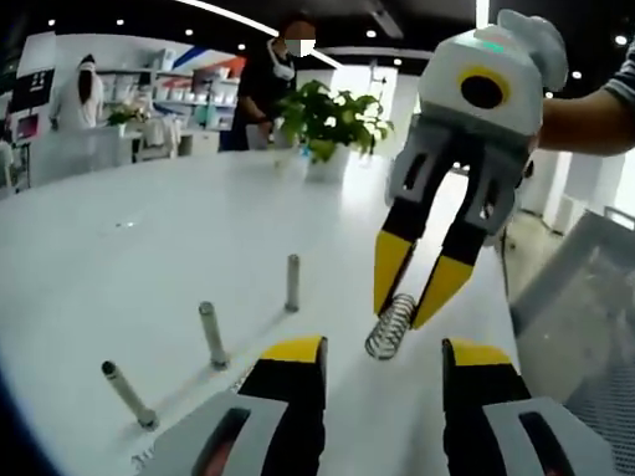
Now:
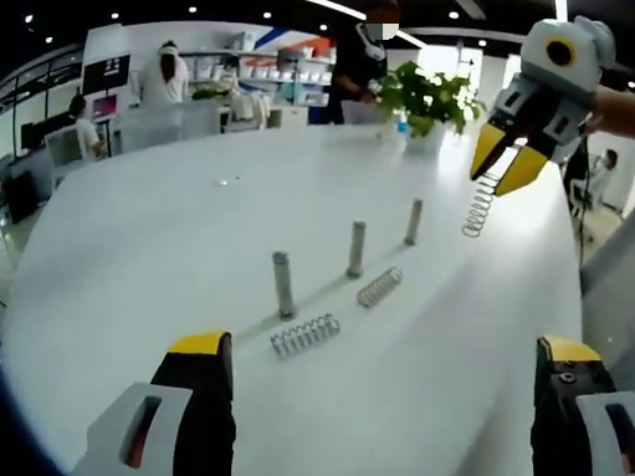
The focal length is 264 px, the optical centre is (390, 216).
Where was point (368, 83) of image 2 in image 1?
[271, 105]
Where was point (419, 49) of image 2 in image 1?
[334, 69]
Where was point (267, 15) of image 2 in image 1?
[189, 32]
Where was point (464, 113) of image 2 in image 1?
[371, 133]
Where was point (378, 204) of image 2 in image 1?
[262, 251]
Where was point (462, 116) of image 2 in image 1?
[370, 136]
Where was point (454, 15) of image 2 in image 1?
[371, 34]
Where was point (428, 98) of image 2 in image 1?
[331, 120]
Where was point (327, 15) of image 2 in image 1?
[246, 34]
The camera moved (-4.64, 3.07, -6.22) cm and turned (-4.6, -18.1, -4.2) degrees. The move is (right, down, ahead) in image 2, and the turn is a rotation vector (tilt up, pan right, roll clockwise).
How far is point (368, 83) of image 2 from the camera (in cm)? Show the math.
In image 1: (271, 105)
Lens distortion: too large to triangulate
Estimated depth ≈ 138.4 cm
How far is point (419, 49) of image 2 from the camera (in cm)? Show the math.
In image 1: (334, 69)
Lens distortion: too large to triangulate
Estimated depth ≈ 507.4 cm
